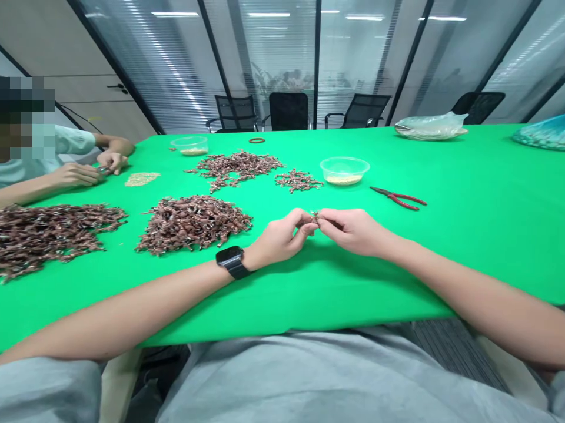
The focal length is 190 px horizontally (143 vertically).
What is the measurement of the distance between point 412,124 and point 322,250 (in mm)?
982

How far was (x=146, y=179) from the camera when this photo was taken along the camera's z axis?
65.4cm

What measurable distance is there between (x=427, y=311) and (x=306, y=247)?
21.8cm

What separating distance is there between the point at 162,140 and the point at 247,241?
40.24 inches

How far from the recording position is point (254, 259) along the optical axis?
11.27 inches

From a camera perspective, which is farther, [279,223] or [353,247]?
[279,223]

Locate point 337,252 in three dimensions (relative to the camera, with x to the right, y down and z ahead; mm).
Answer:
(100, 97, 323)

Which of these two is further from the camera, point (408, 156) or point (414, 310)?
point (408, 156)

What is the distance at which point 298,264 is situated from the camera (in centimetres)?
31.1

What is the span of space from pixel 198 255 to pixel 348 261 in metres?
0.276

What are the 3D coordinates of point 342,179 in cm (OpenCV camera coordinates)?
(17.1, -12.1, 51.0)

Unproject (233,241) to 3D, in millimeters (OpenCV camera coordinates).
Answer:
(-96, 81, 385)

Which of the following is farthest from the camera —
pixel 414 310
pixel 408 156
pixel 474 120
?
pixel 474 120

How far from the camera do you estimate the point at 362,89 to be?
3.987m

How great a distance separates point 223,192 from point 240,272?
338 mm

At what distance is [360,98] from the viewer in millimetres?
1897

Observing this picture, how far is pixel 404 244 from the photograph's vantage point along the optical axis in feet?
0.788

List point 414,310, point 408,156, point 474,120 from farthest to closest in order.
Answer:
point 474,120 > point 408,156 > point 414,310

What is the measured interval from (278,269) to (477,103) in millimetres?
2102

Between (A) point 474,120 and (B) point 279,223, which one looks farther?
(A) point 474,120

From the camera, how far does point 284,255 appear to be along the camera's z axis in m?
0.287

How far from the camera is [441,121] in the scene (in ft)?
2.575

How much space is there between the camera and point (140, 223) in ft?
1.510
